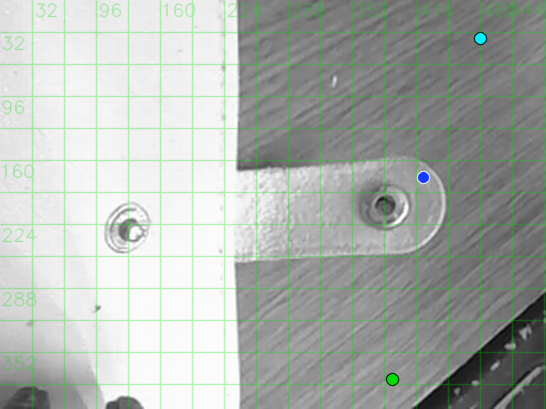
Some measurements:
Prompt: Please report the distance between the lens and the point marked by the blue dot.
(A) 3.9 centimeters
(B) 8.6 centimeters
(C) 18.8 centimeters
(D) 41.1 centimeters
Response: (C) 18.8 centimeters

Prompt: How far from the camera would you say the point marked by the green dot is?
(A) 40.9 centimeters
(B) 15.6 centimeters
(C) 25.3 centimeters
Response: (C) 25.3 centimeters

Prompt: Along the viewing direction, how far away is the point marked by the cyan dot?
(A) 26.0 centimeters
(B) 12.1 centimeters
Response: (A) 26.0 centimeters

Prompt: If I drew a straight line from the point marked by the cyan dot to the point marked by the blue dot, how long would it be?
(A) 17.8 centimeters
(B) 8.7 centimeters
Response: (B) 8.7 centimeters

